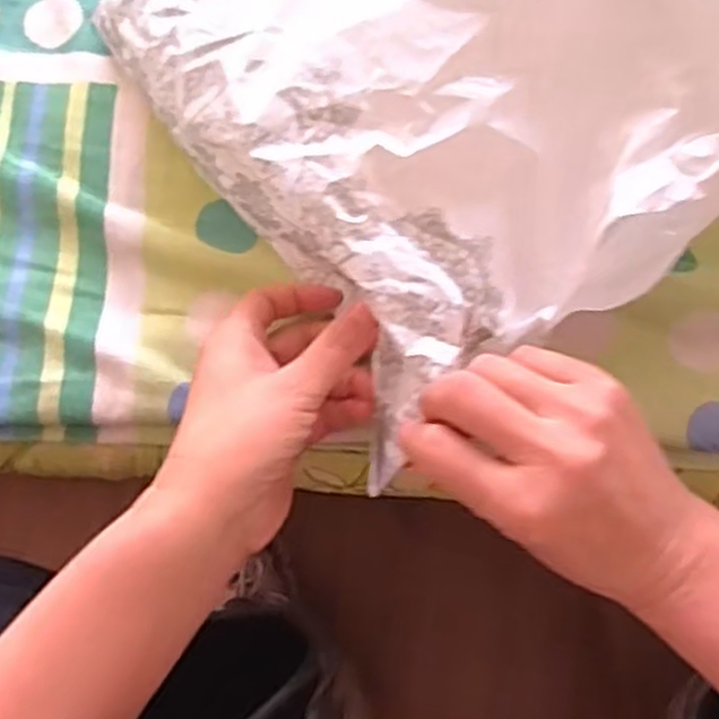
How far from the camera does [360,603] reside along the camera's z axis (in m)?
0.851

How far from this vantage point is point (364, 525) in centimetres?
86.4

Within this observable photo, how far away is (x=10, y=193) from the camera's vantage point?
47.0 cm

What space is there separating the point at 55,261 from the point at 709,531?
13.86 inches

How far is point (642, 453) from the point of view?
1.036ft

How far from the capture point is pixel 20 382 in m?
0.442

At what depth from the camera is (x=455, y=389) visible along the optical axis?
0.310 metres

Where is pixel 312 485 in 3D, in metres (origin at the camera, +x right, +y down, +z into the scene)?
(-0.021, 0.062, 0.437)

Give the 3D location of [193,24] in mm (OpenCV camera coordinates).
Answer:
(-82, -171, 412)

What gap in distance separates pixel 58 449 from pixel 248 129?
19.7 cm

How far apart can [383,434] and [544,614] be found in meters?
0.528

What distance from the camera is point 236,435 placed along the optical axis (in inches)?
13.38

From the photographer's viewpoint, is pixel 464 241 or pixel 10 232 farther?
pixel 10 232

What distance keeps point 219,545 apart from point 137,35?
0.276m

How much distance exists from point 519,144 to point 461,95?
0.108 ft

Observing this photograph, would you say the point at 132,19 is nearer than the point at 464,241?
No

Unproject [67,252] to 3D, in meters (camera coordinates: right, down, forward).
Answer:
(-0.155, -0.060, 0.462)

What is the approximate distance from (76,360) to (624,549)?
0.925 ft

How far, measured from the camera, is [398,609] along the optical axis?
2.768 feet

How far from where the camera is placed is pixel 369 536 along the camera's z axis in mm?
861
